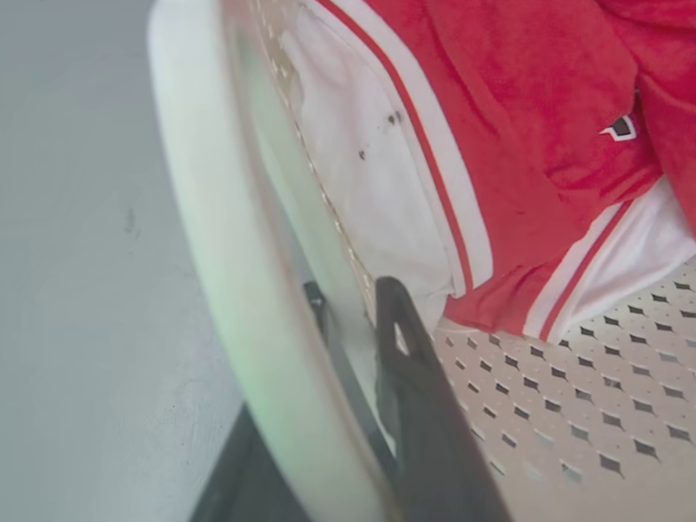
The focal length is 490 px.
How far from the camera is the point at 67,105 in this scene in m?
0.402

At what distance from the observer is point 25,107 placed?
0.403 metres

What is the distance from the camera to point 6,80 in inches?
15.82

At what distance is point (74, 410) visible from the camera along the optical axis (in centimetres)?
40.6

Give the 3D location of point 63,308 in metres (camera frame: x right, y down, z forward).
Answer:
(-0.233, 0.039, 0.403)

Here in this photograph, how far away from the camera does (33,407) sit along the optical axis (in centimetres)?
41.5

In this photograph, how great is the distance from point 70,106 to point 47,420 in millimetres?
263

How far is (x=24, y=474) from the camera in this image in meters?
0.410

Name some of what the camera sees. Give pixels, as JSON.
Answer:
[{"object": "red-and-white garment", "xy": [526, 68]}]

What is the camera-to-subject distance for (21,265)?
15.94 inches

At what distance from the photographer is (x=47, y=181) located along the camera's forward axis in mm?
400

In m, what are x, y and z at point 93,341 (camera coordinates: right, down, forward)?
(-0.208, 0.066, 0.403)
